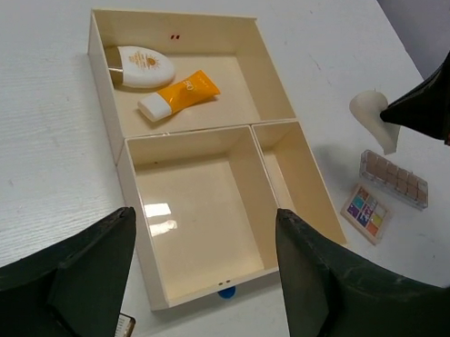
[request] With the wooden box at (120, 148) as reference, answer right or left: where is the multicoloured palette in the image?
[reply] right
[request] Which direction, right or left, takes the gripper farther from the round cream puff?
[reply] left
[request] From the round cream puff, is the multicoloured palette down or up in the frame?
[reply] down
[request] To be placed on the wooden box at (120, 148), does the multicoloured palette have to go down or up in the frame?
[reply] up
